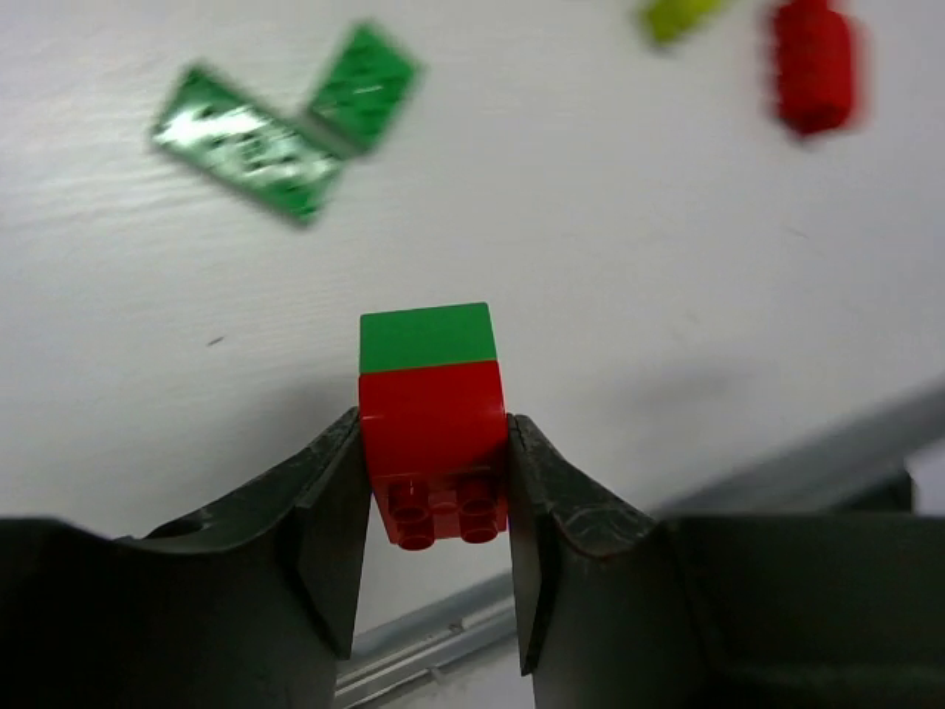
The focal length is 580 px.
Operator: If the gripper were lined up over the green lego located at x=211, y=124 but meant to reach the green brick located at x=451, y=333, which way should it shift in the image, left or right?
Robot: Right.
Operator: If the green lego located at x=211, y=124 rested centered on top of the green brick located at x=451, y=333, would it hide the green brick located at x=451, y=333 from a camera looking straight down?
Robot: Yes.
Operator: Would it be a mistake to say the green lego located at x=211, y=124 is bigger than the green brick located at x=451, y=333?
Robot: No.
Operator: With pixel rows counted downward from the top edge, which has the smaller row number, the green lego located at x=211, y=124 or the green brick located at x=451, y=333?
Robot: The green lego.
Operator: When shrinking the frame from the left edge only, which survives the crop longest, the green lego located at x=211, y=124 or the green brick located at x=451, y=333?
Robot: The green brick.
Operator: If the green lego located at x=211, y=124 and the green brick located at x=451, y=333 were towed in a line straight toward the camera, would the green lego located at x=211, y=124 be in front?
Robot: No.
